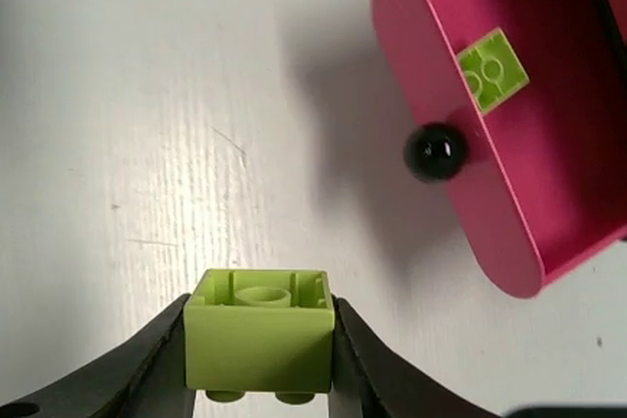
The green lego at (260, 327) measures 31 mm across.
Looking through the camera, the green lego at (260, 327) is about 117 mm away.
